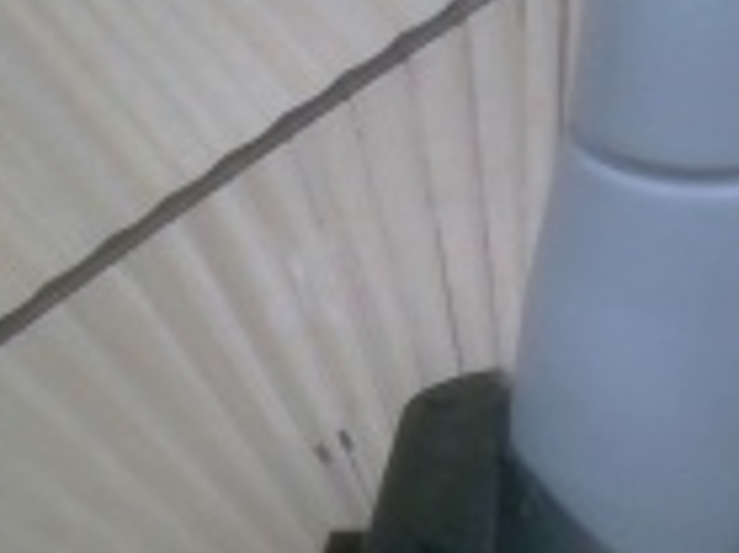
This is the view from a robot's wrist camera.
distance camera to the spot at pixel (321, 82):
24.1 centimetres
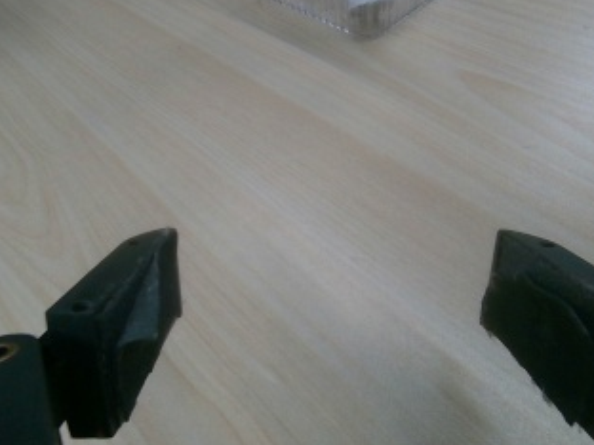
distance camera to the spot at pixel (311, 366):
13.5 centimetres
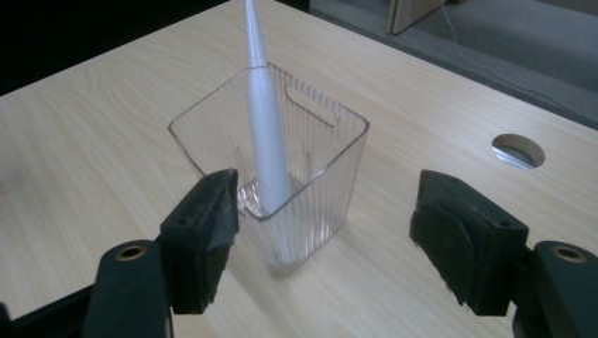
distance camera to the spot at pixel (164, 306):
5.0 centimetres
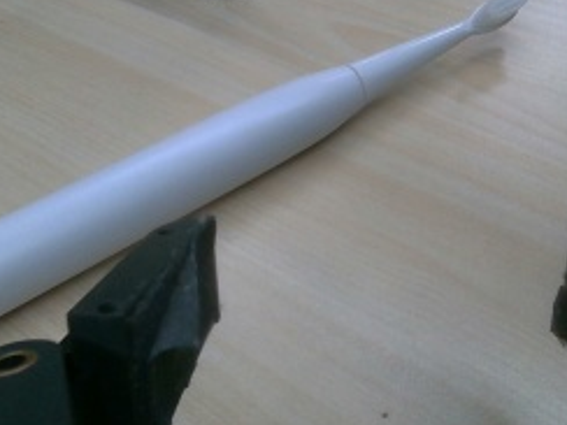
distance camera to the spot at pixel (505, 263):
14.9 centimetres
